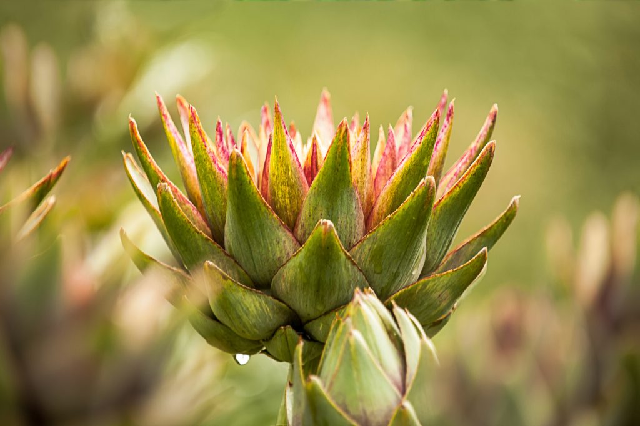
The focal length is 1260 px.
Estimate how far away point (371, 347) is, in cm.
33.8
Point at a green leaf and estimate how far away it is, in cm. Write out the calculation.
Position in the image: (209, 177)
Opposite edges: (192, 107), (223, 242)
Apparent size = √((223 - 192)² + (242 - 107)²) = 139 px
True size ≈ 4.0 cm
Distance from the camera = focal length · true size / apparent size = 1260 · 4.0 / 139 = 36.3 cm
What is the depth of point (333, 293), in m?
0.352
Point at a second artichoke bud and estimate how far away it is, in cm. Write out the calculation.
Position in the image: (362, 369)
Opposite edges: (289, 424), (419, 323)
Apparent size = √((419 - 289)² + (424 - 323)²) = 165 px
True size ≈ 4.4 cm
Distance from the camera = focal length · true size / apparent size = 1260 · 4.4 / 165 = 33.6 cm
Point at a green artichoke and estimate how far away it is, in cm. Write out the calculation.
Position in the image: (313, 222)
Opposite edges: (124, 235), (514, 212)
Apparent size = √((514 - 124)² + (235 - 212)²) = 391 px
True size ≈ 11.1 cm
Distance from the camera = focal length · true size / apparent size = 1260 · 11.1 / 391 = 35.8 cm
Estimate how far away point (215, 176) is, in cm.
35.8
